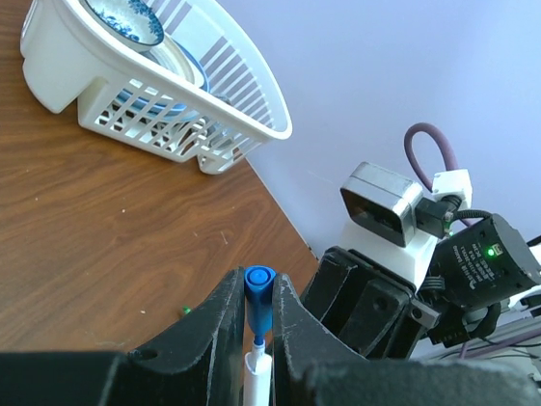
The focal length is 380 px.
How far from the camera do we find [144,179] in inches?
22.25

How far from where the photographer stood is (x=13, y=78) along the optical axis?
0.486m

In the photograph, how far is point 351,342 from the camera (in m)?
0.209

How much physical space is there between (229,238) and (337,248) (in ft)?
1.380

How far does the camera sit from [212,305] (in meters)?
0.102

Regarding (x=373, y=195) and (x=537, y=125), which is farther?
(x=537, y=125)

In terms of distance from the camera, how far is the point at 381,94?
737mm

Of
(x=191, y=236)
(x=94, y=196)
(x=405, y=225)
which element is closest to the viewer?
(x=405, y=225)

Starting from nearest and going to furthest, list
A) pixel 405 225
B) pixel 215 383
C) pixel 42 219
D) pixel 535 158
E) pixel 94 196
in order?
1. pixel 215 383
2. pixel 405 225
3. pixel 42 219
4. pixel 94 196
5. pixel 535 158

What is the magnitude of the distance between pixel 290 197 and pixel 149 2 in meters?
0.476

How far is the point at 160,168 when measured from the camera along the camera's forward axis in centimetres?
60.5

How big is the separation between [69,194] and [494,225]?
447 mm

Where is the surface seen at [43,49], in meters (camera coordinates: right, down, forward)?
(-0.265, -0.179, 0.447)

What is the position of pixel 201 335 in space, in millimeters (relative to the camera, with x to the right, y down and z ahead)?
(-15, 29, 83)

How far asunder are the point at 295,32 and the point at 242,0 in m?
0.137

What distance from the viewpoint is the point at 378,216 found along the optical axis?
0.703 ft

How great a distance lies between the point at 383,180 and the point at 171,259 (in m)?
0.383

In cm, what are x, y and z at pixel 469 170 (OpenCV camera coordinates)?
(38.0, -6.3, 70.9)

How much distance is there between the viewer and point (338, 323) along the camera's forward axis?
8.93 inches

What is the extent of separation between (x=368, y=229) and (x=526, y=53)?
0.597 meters

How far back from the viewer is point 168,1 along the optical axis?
0.690 meters

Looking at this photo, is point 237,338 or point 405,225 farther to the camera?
point 405,225

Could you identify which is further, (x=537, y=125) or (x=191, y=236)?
(x=537, y=125)
